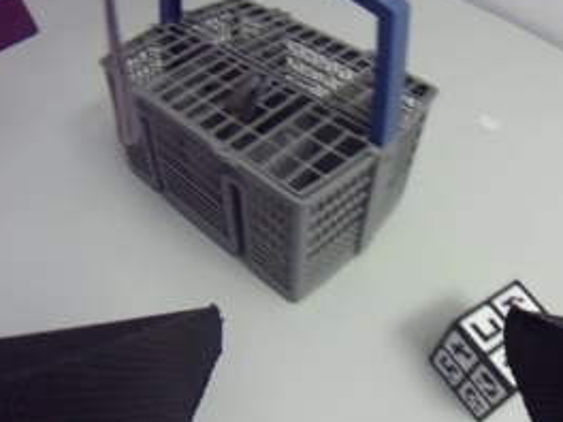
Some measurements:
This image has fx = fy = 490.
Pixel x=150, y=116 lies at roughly 334mm from the camera.
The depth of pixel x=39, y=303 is 347mm.
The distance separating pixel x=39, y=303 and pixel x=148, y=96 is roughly 183mm.
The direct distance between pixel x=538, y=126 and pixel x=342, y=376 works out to 364mm.
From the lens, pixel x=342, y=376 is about 312mm away.
